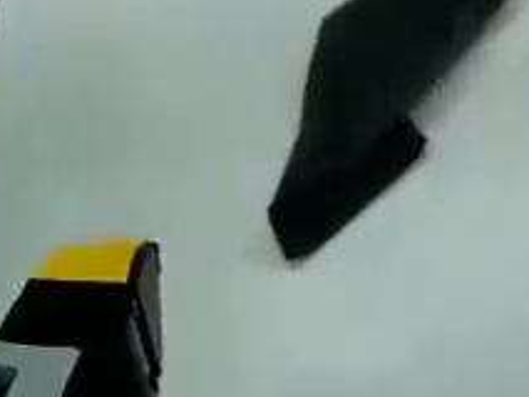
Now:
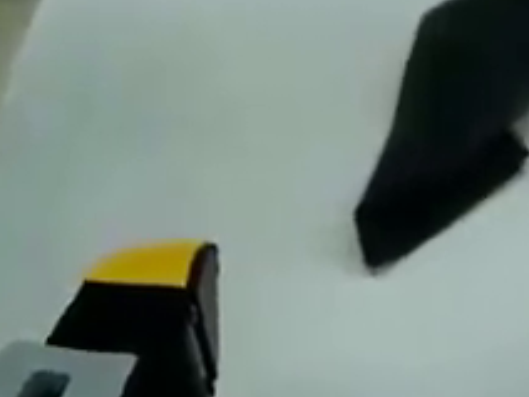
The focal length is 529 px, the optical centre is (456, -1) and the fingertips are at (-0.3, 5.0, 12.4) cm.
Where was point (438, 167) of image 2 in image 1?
[342, 161]
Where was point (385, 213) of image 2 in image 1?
[295, 208]
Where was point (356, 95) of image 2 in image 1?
[267, 100]
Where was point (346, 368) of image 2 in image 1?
[277, 356]
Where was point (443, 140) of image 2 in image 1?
[342, 136]
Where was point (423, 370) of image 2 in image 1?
[346, 352]
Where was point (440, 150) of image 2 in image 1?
[341, 145]
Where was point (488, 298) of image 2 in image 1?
[399, 280]
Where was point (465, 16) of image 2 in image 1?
[359, 17]
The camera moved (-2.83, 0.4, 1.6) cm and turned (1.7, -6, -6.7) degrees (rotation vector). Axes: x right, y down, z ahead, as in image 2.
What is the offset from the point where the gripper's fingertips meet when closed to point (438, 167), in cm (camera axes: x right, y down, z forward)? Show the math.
Match in image 1: (342, 161)
Lens distortion: too large to triangulate
Estimated depth ≈ 20.0 cm
Right of the camera ≈ -0.7 cm
Down from the camera ≈ 6.6 cm
Offset = (right, down, depth) - fingertips = (-0.7, 6.6, 20.0) - (-0.3, 5.0, 12.4) = (-0.4, 1.6, 7.6) cm
Between the fingers? no
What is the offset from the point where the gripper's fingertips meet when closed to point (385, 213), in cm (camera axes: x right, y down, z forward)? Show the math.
Match in image 1: (295, 208)
Lens distortion: too large to triangulate
Estimated depth ≈ 18.5 cm
Right of the camera ≈ -2.6 cm
Down from the camera ≈ 8.0 cm
Offset = (right, down, depth) - fingertips = (-2.6, 8.0, 18.5) - (-0.3, 5.0, 12.4) = (-2.3, 3.0, 6.1) cm
Between the fingers? no
